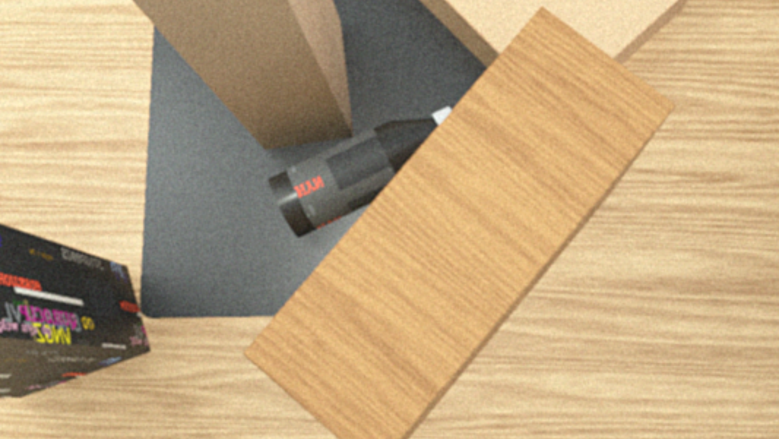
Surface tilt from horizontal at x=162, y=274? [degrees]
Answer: 0 degrees
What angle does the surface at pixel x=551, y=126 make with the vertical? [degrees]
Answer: 90 degrees
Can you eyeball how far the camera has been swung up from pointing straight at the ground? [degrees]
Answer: 14 degrees
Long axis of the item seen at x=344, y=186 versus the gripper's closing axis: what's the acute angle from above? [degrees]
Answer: 27 degrees
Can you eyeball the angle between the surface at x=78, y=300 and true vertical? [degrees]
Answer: 0 degrees
